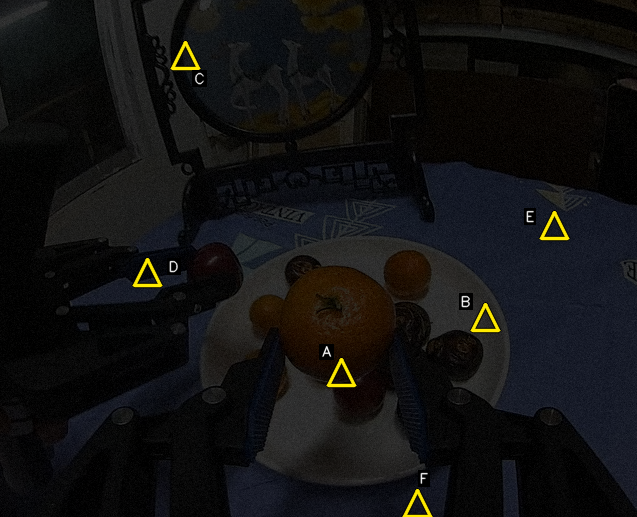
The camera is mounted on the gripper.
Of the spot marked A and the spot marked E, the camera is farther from the spot marked E.
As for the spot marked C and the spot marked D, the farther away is the spot marked C.
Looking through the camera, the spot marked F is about 154mm away.
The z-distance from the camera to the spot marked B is 240mm.
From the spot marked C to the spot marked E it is 583mm.
